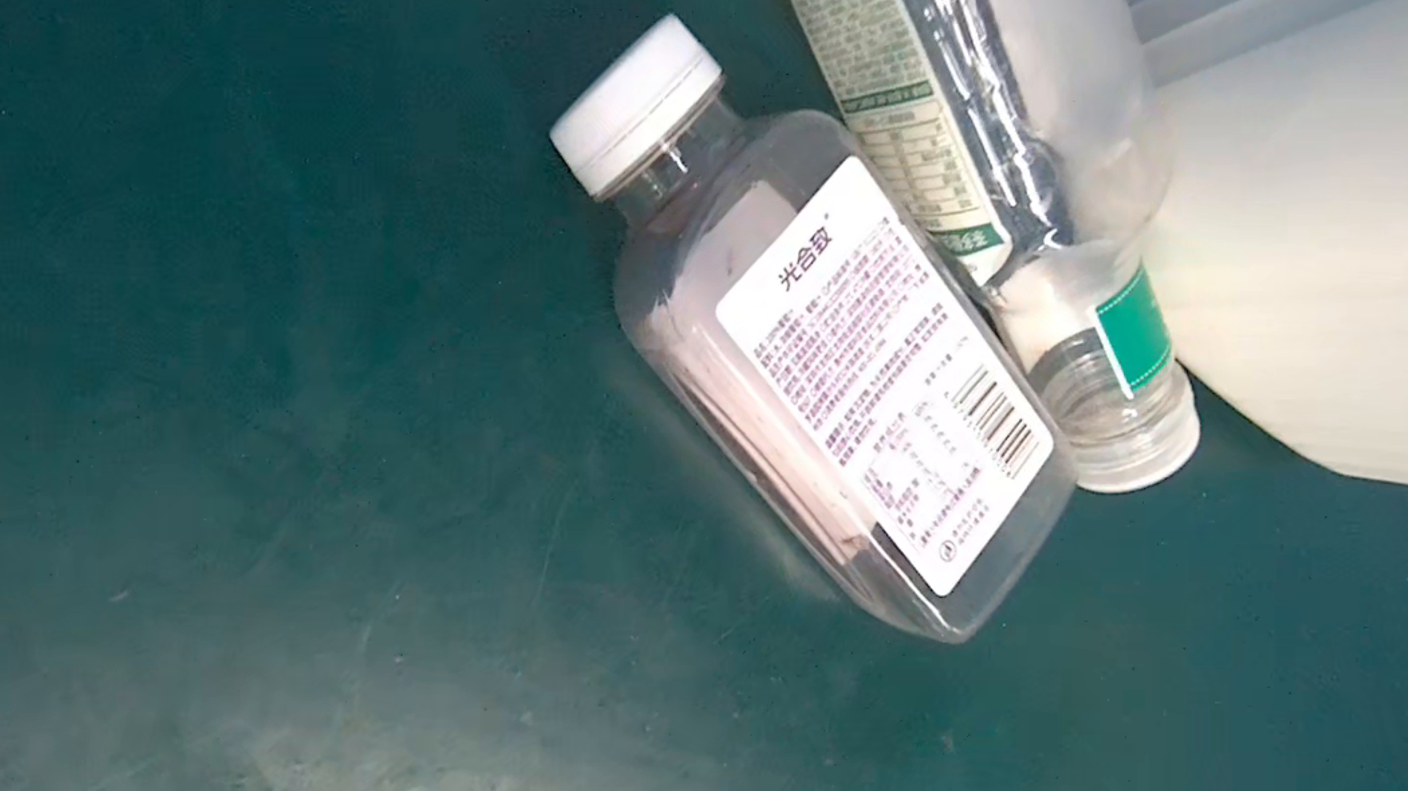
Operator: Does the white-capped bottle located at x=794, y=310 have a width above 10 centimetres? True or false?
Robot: False.
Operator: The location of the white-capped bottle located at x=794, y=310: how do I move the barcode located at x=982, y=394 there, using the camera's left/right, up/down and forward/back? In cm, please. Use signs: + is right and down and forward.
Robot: [-5.0, -1.8, -1.9]
